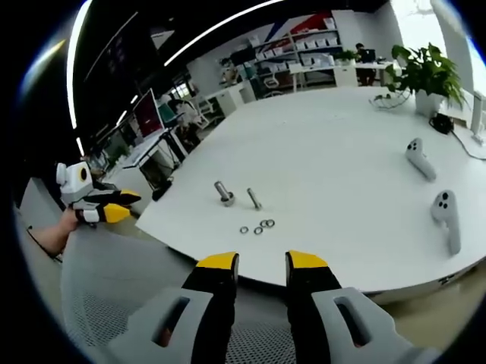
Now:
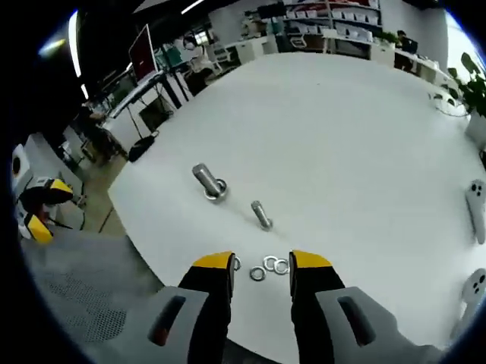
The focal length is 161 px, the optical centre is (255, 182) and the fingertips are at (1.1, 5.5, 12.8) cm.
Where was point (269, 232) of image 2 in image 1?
[261, 210]
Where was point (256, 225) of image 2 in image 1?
[252, 209]
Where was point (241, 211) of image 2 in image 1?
[242, 205]
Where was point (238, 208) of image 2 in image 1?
[241, 203]
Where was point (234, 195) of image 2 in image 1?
[238, 198]
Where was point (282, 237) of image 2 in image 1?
[268, 211]
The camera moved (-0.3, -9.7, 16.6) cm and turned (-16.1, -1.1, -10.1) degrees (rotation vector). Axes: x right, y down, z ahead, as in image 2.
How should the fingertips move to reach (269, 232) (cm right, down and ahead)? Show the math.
Same point in image 1: (261, 210)
Lens distortion: small
Corrected for the turn = (261, 210) rotated by (16.1, 1.1, 10.1) degrees = (263, 166)
Shift in y = 166 - 232 = -66 px
Pixels from centre = 166 - 182 = -16 px
Depth = (focal length * move down - pixels from centre * move ahead) / shift = (161 * (-9.7) - (-16) * 16.6) / (-66) = (-1561.7 - (-265.6)) / (-66) = -1296.1 / (-66) = 19.6 cm
Right of the camera ~ 1.8 cm
Down from the camera ~ 6.3 cm
Offset = (right, down, depth) - fingertips = (1.8, 6.3, 19.6) - (1.1, 5.5, 12.8) = (0.7, 0.8, 6.8) cm
Between the fingers? no
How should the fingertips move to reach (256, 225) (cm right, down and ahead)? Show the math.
Same point in image 1: (252, 209)
Lens distortion: small
Corrected for the turn = (252, 209) rotated by (16.1, 1.1, 10.1) degrees = (254, 163)
Shift in y = 163 - 225 = -62 px
Pixels from centre = 163 - 182 = -19 px
Depth = (focal length * move down - pixels from centre * move ahead) / shift = (161 * (-9.7) - (-19) * 16.6) / (-62) = (-1561.7 - (-315.4)) / (-62) = -1246.3 / (-62) = 20.1 cm
Right of the camera ~ 0.1 cm
Down from the camera ~ 5.5 cm
Offset = (right, down, depth) - fingertips = (0.1, 5.5, 20.1) - (1.1, 5.5, 12.8) = (-1.0, 0.0, 7.3) cm
Between the fingers? no
